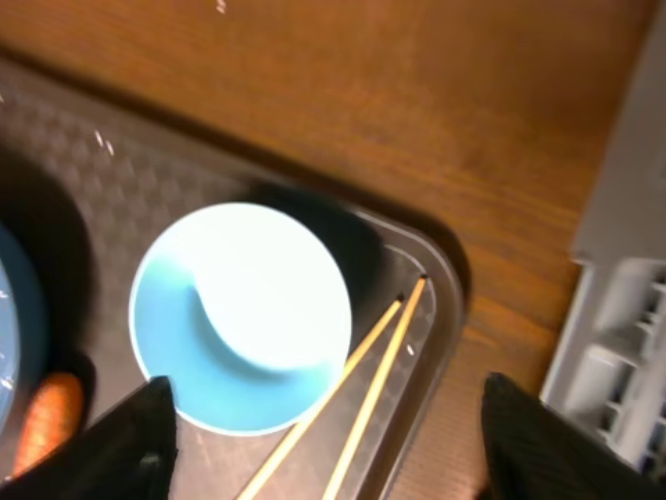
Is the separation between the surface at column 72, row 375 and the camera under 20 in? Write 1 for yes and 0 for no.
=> 1
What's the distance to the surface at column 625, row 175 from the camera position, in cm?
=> 22.4 cm
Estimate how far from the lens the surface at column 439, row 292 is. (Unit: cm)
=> 26.0 cm
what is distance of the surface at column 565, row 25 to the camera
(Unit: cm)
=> 25.1 cm
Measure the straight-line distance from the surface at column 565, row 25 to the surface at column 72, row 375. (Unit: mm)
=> 374 mm
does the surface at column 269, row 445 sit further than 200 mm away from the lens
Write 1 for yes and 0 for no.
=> 1
